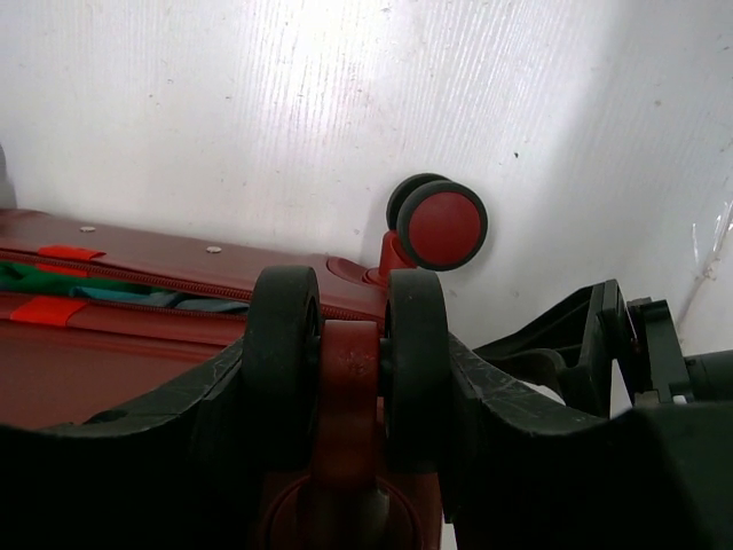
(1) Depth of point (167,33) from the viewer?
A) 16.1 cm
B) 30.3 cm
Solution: B
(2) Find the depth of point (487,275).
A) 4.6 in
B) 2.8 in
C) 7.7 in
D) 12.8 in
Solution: D
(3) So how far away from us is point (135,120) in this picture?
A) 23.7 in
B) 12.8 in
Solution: B
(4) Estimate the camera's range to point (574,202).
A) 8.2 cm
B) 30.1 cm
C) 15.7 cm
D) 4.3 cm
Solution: B
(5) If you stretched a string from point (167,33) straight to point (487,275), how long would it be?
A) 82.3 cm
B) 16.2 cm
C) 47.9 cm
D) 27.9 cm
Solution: D
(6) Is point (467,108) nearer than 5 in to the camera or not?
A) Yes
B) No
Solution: B
